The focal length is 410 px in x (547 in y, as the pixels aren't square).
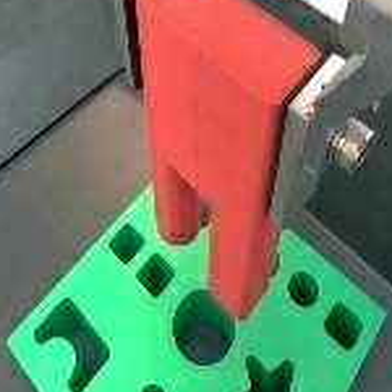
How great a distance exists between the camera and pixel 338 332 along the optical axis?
1.242ft

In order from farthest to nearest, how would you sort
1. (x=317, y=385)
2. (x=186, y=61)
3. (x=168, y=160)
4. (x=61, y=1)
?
(x=61, y=1) → (x=317, y=385) → (x=168, y=160) → (x=186, y=61)

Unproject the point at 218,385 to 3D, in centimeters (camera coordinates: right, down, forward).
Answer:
(1.8, 11.4, 32.2)

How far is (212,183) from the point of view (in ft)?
0.470

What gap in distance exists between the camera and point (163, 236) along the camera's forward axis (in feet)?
0.660

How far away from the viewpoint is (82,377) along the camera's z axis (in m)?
0.352

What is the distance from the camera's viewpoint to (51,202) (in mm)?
475

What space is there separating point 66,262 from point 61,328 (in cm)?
7.5

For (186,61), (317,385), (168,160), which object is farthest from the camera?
(317,385)

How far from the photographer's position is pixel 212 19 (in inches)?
4.82

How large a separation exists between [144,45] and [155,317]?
9.60 inches

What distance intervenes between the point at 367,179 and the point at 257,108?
333mm

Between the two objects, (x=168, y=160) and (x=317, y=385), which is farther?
(x=317, y=385)

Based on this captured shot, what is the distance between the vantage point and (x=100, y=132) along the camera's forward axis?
53.0 cm

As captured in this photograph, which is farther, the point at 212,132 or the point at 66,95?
the point at 66,95

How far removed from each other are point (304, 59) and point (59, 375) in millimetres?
291

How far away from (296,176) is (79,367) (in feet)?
0.941

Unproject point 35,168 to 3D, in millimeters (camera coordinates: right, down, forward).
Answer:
(-199, -25, 501)

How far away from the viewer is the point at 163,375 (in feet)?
1.071

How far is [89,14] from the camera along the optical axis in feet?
1.851

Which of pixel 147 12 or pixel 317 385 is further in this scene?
pixel 317 385

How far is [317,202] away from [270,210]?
33.9 cm

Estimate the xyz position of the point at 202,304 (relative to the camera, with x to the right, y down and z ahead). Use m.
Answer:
(0.006, 0.076, 0.377)
